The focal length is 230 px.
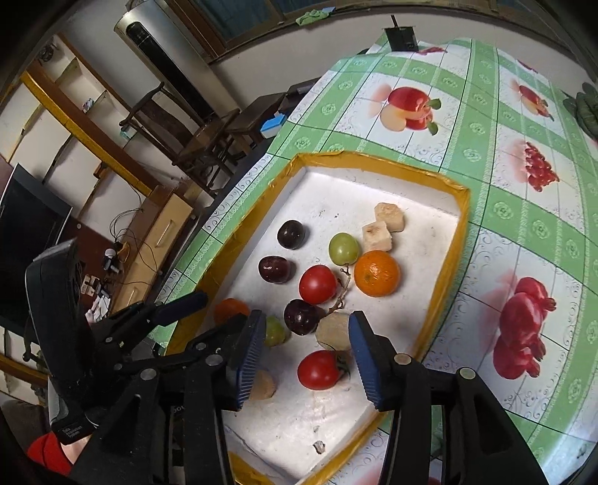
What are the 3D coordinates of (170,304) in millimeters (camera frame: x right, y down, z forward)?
(-119, 42, 175)

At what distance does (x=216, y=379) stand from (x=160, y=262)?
176.2 cm

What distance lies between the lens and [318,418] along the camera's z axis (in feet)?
0.501

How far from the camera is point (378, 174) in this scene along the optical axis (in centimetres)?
19.9

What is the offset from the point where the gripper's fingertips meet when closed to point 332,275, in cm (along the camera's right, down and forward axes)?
(2.0, -2.2, 5.3)

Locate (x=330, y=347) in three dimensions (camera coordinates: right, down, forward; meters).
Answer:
(0.019, 0.066, 0.159)

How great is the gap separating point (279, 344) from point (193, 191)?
1.810 metres

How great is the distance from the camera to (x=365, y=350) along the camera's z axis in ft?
0.287

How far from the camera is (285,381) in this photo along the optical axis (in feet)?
0.582

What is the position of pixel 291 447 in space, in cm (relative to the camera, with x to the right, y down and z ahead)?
(-1.2, 16.3, 14.6)

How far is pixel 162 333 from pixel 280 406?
17.3 centimetres

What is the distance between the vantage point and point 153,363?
0.104m

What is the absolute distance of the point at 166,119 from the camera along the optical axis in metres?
1.129

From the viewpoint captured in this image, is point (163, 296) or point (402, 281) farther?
point (163, 296)

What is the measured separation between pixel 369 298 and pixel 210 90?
1894mm

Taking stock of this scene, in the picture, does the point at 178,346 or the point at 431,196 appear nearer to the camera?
the point at 431,196

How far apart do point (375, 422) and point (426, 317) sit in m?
0.078

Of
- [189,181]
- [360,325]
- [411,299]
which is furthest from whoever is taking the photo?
[189,181]

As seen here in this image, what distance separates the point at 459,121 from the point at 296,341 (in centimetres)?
32.7

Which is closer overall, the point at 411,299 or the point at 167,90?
the point at 411,299

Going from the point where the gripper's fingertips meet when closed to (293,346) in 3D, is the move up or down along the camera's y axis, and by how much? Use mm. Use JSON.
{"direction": "down", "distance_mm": 41}

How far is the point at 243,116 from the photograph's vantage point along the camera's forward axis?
1159mm

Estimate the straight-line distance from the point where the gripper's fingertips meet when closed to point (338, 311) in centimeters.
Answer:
6.5

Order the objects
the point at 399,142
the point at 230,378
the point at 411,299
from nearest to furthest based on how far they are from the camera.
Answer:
the point at 230,378 → the point at 411,299 → the point at 399,142

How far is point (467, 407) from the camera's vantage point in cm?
4.6

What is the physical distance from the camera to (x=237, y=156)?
1.738 m

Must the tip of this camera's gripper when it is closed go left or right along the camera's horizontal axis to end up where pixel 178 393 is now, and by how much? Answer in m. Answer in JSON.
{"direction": "left", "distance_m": 0.045}
